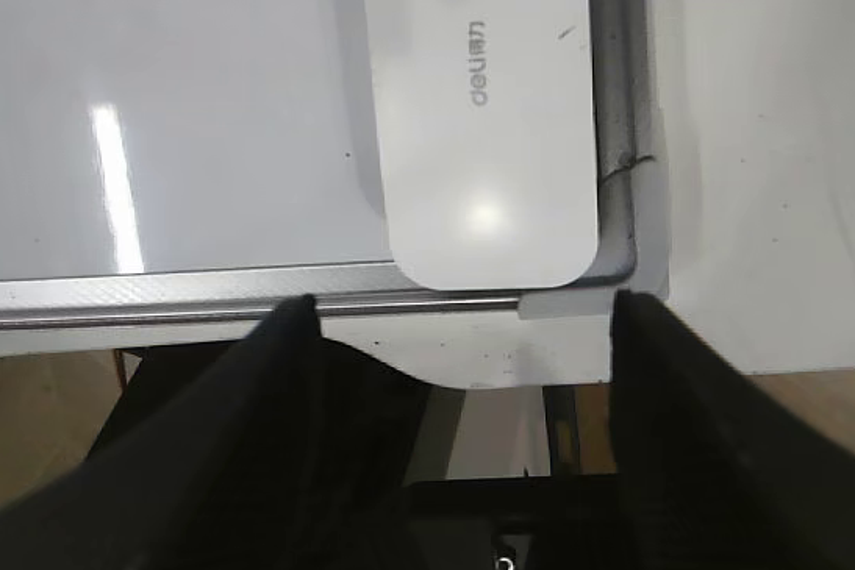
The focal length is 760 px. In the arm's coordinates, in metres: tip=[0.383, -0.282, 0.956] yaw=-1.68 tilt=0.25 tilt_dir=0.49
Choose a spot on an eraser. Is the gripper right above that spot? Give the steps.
Eraser: at (472, 74)
Spot straight below the gripper: (505, 198)
Offset right in the picture ~ -0.009 m
Offset up in the picture ~ 0.035 m
Picture right, in the arm's axes = (cos(yaw), sin(yaw)) = (cos(-1.68), sin(-1.68)) = (-0.109, -0.994)
Picture up, in the arm's axes = (-sin(yaw), cos(yaw)) = (0.994, -0.109)
Move = offset right * picture right + offset up * picture up = -0.009 * (-0.109, -0.994) + 0.035 * (0.994, -0.109) = (0.036, 0.005) m
New position = tip + move = (0.383, -0.282) + (0.036, 0.005) = (0.419, -0.277) m
Distance to move = sqrt(0.036**2 + 0.005**2) = 0.036 m
Lined up (within 0.02 m)? 0.036 >= 0.02, so no
